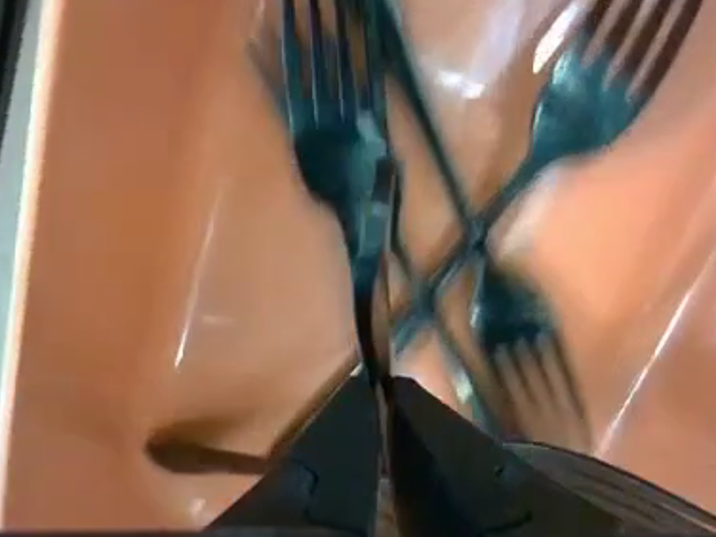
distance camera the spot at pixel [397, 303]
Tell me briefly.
Depth: 18.9 cm.
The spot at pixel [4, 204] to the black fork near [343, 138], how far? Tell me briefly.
9.9 cm or so.
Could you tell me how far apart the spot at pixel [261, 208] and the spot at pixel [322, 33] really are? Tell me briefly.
Looks like 5.0 cm.
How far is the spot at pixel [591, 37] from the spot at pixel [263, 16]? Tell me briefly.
About 8.3 cm apart.
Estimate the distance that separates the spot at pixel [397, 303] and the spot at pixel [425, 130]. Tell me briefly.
About 5.2 cm.
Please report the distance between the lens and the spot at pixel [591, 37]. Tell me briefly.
The depth is 16.0 cm.
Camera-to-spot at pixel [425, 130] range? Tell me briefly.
The camera is 17.1 cm from the spot at pixel [425, 130].
